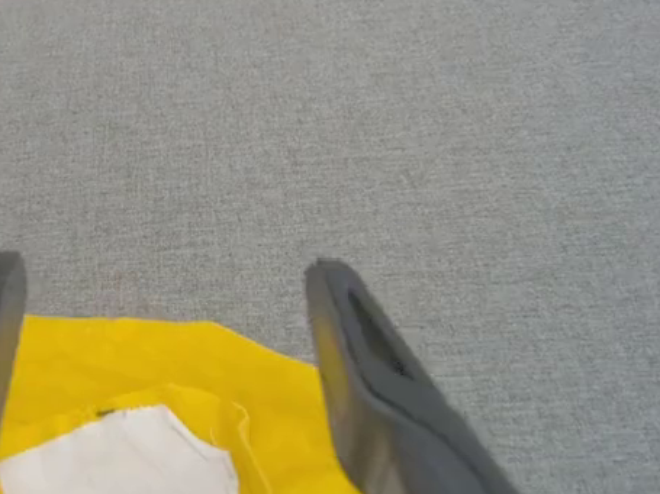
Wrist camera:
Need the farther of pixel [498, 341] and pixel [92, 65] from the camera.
pixel [92, 65]
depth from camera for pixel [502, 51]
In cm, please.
roughly 30.4 cm
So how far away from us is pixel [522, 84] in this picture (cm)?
roughly 29.2 cm
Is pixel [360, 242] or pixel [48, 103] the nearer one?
pixel [360, 242]
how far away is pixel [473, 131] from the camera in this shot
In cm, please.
roughly 27.7 cm
